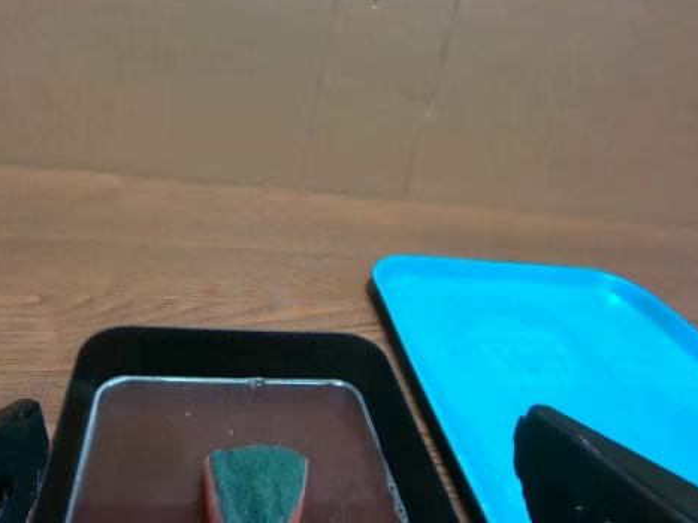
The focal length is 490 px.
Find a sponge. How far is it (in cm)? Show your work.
Position in the image: (256, 475)
Edges: (204, 484), (304, 484)
Span in the image = 304 - 204 = 100 px
True span ≈ 5.0 cm
Depth = focal length × true span / span in the image = 490 × 5.0 / 100 = 24.5 cm
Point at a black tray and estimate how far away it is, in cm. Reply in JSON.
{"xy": [142, 351], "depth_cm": 30.5}
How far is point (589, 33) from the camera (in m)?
0.592
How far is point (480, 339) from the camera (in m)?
0.409
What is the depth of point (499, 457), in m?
0.306
